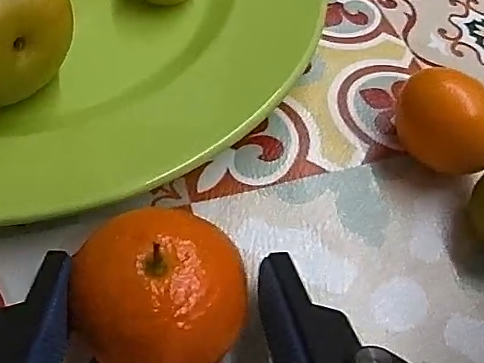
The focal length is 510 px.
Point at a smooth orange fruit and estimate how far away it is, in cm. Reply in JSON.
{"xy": [156, 296], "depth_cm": 9.8}
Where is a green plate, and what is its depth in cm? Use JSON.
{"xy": [152, 92], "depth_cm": 15.7}
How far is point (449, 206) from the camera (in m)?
0.14
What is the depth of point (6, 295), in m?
0.13
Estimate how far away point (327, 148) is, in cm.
15.8
